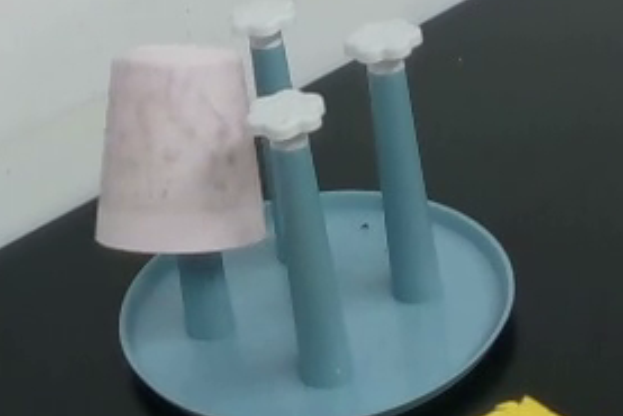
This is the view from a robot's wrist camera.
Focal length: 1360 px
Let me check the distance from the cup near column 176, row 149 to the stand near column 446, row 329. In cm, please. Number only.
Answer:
15.9
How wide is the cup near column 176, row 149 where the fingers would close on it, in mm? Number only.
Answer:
67
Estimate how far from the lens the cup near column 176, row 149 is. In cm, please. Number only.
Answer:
58.8
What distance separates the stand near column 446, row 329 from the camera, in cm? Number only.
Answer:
64.1
